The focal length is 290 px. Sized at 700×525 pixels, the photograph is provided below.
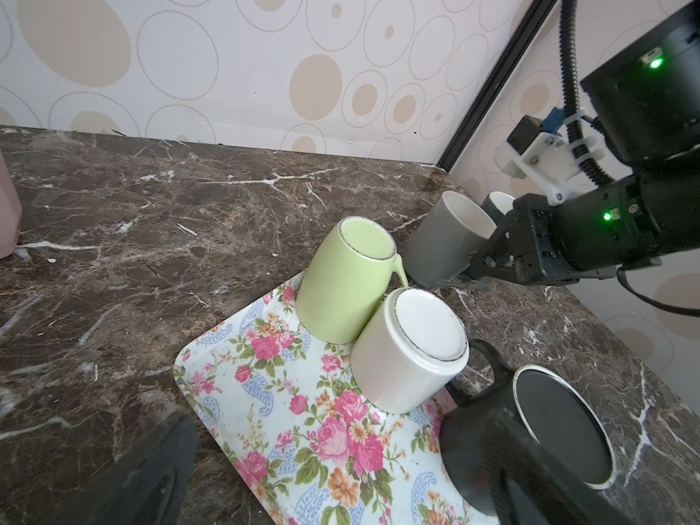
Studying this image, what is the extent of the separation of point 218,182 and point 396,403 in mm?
354

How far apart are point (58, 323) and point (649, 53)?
1.405 feet

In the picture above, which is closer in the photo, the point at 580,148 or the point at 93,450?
the point at 93,450

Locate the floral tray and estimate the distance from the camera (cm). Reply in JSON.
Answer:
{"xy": [266, 409], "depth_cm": 23.9}

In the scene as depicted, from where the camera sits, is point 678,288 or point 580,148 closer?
point 580,148

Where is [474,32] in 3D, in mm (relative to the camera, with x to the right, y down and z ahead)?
(251, -437, 611)

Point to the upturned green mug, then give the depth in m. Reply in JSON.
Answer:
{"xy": [342, 281], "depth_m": 0.256}

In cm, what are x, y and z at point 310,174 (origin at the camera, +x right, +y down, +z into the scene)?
(-7.1, -14.6, 52.0)

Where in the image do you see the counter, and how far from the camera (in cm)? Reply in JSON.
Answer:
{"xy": [148, 204], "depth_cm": 33.8}

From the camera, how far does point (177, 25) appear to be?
38.7 cm

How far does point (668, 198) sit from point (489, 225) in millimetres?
185

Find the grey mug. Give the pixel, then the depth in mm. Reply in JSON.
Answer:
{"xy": [443, 245], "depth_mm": 370}

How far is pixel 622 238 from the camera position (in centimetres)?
21.1

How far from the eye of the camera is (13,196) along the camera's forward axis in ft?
0.738

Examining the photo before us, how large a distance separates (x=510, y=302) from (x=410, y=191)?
274 millimetres

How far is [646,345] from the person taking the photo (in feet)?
1.832

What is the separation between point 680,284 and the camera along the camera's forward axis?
0.517 meters

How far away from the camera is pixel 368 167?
2.034 feet

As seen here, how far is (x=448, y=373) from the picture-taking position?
9.16 inches

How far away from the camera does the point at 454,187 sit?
0.717m
